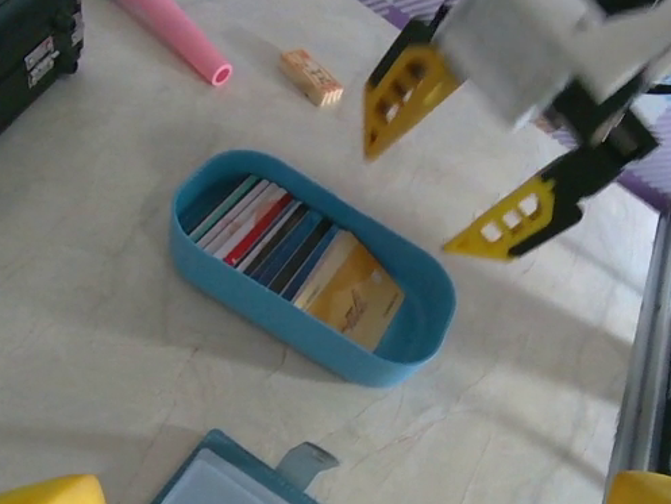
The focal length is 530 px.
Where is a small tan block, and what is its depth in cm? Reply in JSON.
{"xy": [311, 77], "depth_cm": 48.2}
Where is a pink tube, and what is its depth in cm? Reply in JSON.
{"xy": [161, 16], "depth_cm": 43.9}
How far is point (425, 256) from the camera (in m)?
0.370
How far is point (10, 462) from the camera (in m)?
0.253
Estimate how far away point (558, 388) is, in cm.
40.9
